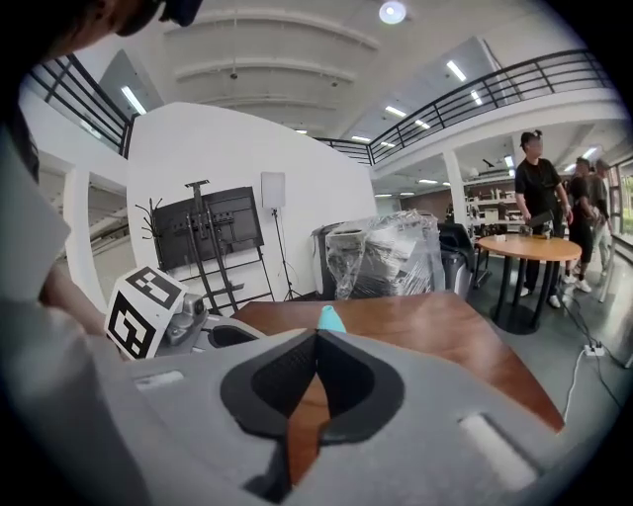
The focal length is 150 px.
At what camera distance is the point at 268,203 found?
4.902 feet

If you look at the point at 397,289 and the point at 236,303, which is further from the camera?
the point at 236,303

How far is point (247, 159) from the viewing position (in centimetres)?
149.9

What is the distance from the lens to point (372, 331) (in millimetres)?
399

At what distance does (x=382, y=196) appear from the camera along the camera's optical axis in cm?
520.4

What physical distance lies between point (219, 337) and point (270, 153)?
206.5 centimetres

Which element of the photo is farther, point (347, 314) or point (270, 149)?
point (270, 149)

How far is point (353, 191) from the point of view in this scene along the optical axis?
229.4 centimetres

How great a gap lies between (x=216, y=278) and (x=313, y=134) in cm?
551.6

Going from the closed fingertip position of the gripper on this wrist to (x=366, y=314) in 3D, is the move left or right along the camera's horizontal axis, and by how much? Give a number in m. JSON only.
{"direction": "right", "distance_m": 0.176}

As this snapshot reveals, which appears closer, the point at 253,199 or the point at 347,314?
the point at 347,314

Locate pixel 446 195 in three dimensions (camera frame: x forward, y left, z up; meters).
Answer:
(4.070, -4.477, 2.037)

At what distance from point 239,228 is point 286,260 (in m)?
0.647

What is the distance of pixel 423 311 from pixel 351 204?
210.5 cm

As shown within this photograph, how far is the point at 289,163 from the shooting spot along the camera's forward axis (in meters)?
1.751

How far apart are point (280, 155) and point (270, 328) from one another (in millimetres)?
1970

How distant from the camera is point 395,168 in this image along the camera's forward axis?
3527 millimetres

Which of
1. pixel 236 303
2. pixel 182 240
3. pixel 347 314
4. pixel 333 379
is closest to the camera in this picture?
pixel 333 379

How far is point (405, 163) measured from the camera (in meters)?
3.210

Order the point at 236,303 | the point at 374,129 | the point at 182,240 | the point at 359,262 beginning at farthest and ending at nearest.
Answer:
the point at 374,129, the point at 236,303, the point at 182,240, the point at 359,262

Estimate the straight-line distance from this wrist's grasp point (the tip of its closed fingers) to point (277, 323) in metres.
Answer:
0.484

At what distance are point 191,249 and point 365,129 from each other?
6061mm

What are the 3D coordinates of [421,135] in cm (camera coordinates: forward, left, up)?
(275.9, -264.1, 300.3)

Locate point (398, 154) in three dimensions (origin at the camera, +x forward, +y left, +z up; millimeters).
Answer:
(3248, -2108, 2613)

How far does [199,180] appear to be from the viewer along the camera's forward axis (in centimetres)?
125.7

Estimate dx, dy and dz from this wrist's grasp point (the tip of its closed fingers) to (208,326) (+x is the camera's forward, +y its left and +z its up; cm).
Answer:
(4.0, 12.6, -3.6)

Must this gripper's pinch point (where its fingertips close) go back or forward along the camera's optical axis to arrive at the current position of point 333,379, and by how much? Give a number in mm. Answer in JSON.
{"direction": "back", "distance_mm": 25}
